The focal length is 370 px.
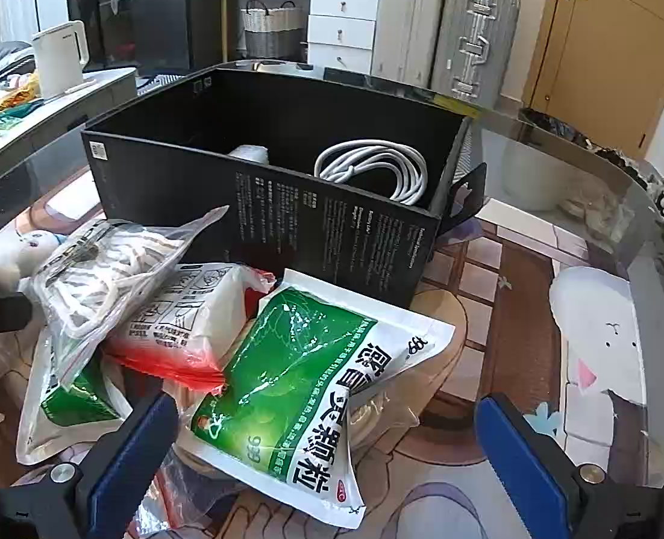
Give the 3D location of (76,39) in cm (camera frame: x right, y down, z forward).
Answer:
(-85.7, -80.7, 85.2)

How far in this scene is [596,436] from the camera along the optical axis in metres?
0.15

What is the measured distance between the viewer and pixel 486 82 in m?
1.77

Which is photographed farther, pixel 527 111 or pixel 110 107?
pixel 527 111

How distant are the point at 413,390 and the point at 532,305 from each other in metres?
0.11

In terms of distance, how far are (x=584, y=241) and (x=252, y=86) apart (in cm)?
31.1

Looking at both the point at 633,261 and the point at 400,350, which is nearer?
the point at 400,350

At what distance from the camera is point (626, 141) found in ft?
6.64

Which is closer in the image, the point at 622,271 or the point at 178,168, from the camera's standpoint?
the point at 178,168

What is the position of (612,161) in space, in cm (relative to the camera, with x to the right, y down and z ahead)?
(163.5, -66.5, 164.1)

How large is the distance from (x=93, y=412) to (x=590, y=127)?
9.979 ft

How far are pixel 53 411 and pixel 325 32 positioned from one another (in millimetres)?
2323

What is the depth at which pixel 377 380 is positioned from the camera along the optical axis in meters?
0.13

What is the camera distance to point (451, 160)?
16.1 cm

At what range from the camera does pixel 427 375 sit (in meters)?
0.17

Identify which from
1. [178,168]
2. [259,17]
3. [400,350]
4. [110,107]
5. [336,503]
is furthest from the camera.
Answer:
[259,17]

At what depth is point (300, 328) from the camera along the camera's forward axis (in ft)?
0.46

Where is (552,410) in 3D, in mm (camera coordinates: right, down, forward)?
(119, 73, 162)

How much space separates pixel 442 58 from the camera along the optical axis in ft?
5.82

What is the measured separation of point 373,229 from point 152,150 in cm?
11.1

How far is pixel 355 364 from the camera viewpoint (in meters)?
0.12

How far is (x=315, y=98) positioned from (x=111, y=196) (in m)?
0.15

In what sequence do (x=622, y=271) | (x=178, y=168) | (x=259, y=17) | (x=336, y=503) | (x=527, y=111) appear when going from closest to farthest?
(x=336, y=503) → (x=178, y=168) → (x=622, y=271) → (x=527, y=111) → (x=259, y=17)
